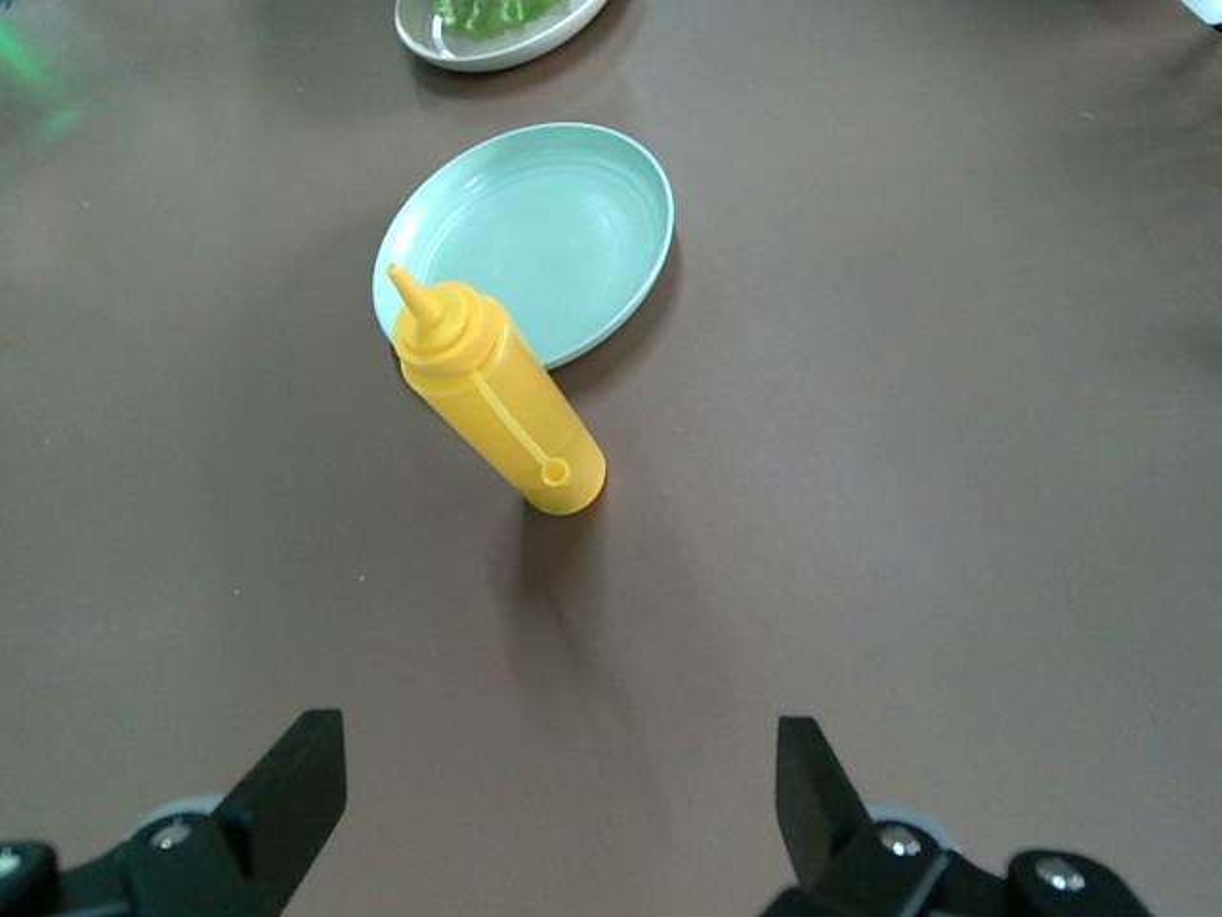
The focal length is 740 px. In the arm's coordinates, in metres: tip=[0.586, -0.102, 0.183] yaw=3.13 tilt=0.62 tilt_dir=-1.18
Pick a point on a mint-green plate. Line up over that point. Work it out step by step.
Mint-green plate: at (548, 218)
Going straight down, the gripper lands at: (702, 769)
Gap right in the image: about -0.078 m
Gap up in the image: about 0.336 m
Image right, in the arm's axes = (cos(yaw), sin(yaw)) = (cos(3.13), sin(3.13)) = (-1.000, 0.012)
Image up, in the arm's axes = (-sin(yaw), cos(yaw)) = (-0.012, -1.000)
Move = gap right * image right + gap up * image up = -0.078 * (-1.000, 0.012) + 0.336 * (-0.012, -1.000) = (0.074, -0.337) m
Goal = tip + move = (0.586, -0.102) + (0.074, -0.337) = (0.660, -0.439) m
Distance to move = sqrt(0.074^2 + (-0.337)^2) = 0.345 m
Lined up before the move (within 0.02 m)? 0.345 >= 0.02, so no
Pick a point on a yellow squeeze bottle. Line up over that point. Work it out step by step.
Yellow squeeze bottle: at (464, 354)
Going straight down, the gripper lands at: (702, 769)
Gap right in the image: about -0.054 m
Gap up in the image: about 0.134 m
Image right, in the arm's axes = (cos(yaw), sin(yaw)) = (cos(3.13), sin(3.13)) = (-1.000, 0.012)
Image up, in the arm's axes = (-sin(yaw), cos(yaw)) = (-0.012, -1.000)
Move = gap right * image right + gap up * image up = -0.054 * (-1.000, 0.012) + 0.134 * (-0.012, -1.000) = (0.052, -0.135) m
Goal = tip + move = (0.586, -0.102) + (0.052, -0.135) = (0.638, -0.237) m
Distance to move = sqrt(0.052^2 + (-0.135)^2) = 0.145 m
Lined up before the move (within 0.02 m)? 0.145 >= 0.02, so no
